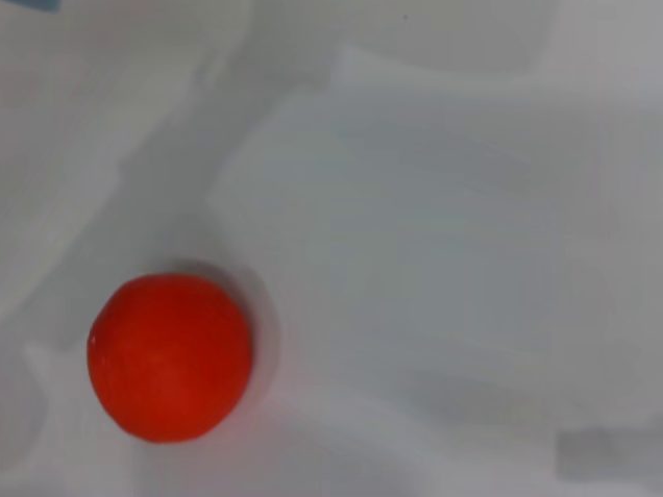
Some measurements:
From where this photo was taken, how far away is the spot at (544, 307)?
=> Around 254 mm.
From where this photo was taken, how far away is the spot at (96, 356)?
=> Around 296 mm.
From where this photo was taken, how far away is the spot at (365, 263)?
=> Around 298 mm.
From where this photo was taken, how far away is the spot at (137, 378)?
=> Around 283 mm.
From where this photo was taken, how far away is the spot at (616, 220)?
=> Around 248 mm.
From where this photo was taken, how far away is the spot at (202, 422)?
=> Around 290 mm.
